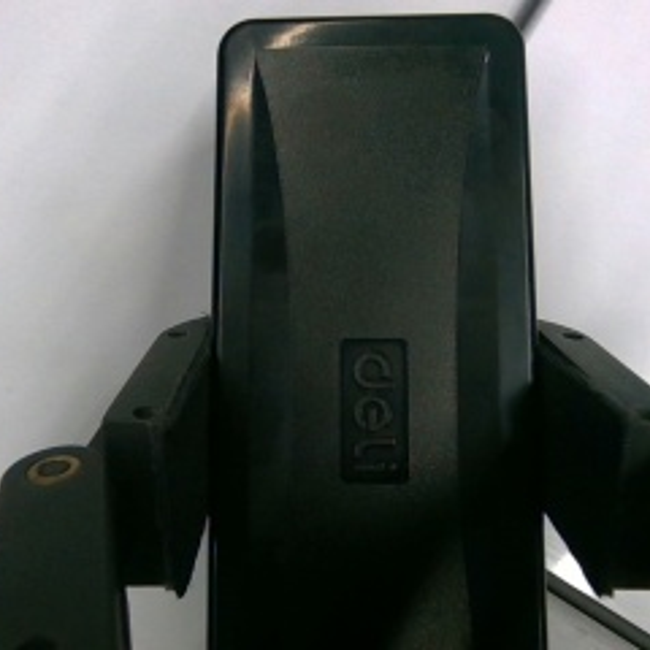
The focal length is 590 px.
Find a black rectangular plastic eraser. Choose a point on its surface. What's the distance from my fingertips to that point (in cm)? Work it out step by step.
Where the fingertips would meet: at (367, 364), depth ≈ 11.4 cm
Black rectangular plastic eraser: at (375, 480), depth ≈ 7.8 cm
Ahead = object depth − fingertip depth = 7.8 − 11.4 = -3.6 cm
Right of the fingertips ≈ -0.2 cm
Down from the fingertips ≈ 1.3 cm
Distance = √(ahead² + right² + down²) = √((-3.6)² + (-0.2)² + 1.3²) = 3.8 cm
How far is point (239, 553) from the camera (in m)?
0.078
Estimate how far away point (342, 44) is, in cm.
8.4
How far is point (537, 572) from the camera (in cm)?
7.7
